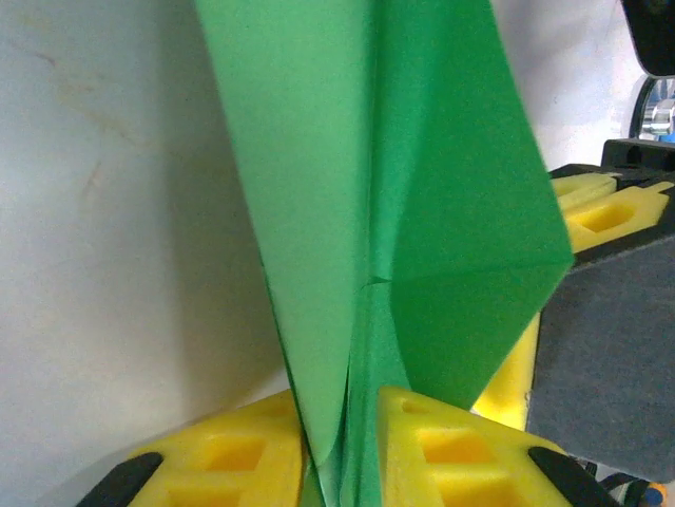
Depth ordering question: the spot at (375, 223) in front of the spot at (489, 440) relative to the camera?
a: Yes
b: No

b

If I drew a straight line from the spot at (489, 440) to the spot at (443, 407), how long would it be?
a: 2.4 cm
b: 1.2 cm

b

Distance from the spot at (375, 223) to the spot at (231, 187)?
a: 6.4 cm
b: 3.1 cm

b

